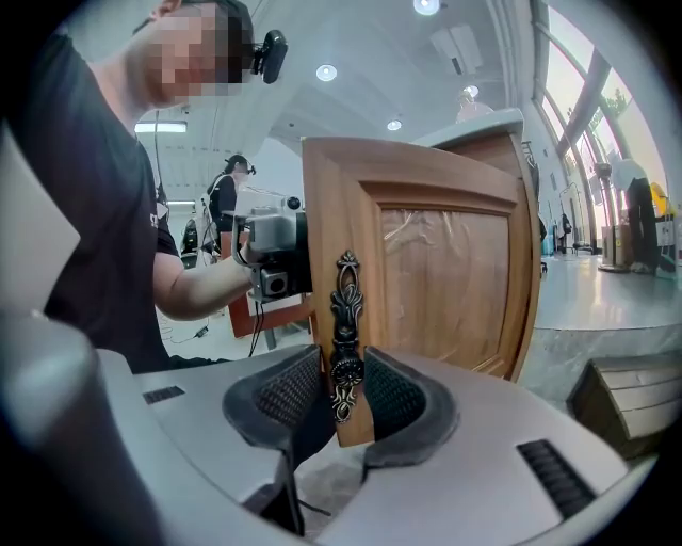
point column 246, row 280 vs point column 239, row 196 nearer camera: point column 239, row 196
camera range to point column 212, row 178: 3.22 m
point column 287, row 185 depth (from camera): 3.58 m
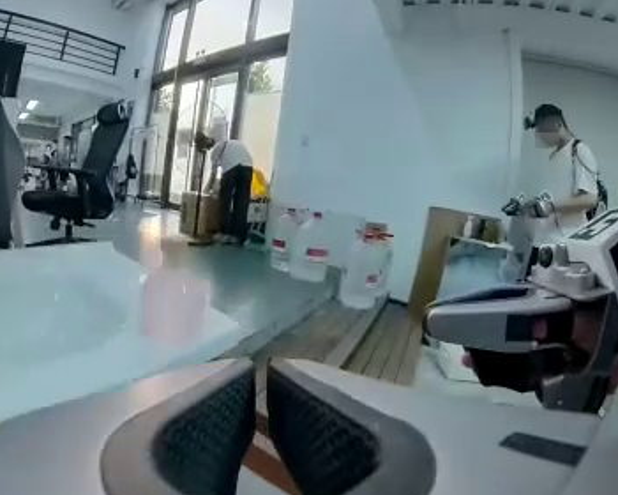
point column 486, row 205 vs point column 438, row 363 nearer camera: point column 438, row 363
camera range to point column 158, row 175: 4.21 m
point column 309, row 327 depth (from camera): 1.55 m
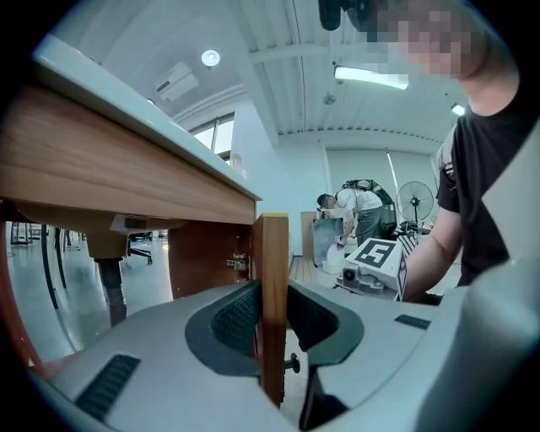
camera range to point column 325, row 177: 2.63 m
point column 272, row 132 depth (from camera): 2.43 m
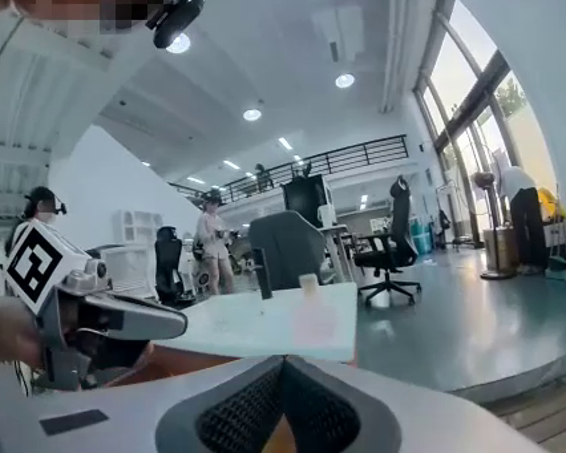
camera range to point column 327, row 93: 5.81 m
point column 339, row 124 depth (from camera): 6.27 m
